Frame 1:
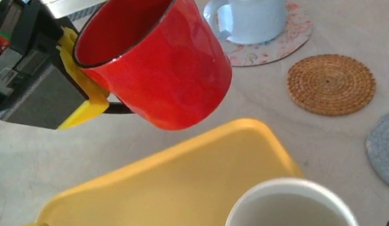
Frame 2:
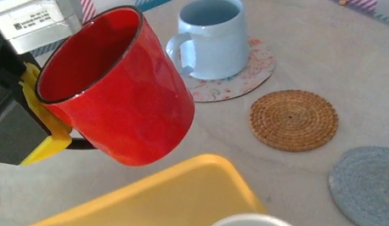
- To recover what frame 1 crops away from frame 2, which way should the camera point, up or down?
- Up
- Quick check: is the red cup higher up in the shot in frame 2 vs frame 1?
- No
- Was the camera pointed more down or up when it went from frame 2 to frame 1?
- Down
